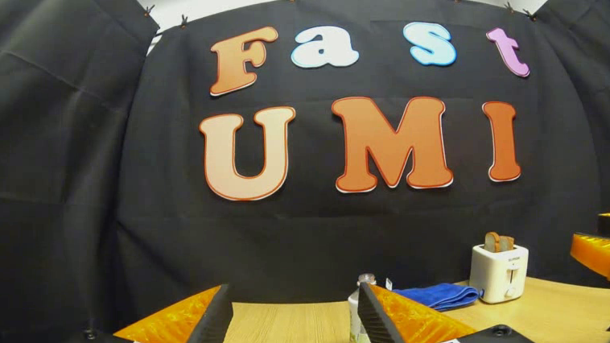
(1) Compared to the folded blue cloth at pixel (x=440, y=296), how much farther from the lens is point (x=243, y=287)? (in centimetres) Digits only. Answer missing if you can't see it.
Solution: 15.3
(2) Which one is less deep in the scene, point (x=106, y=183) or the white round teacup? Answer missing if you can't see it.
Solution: missing
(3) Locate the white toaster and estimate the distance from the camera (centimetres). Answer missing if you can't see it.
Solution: (x=499, y=273), 47.9cm
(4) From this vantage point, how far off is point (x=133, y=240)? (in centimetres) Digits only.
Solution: 69.0
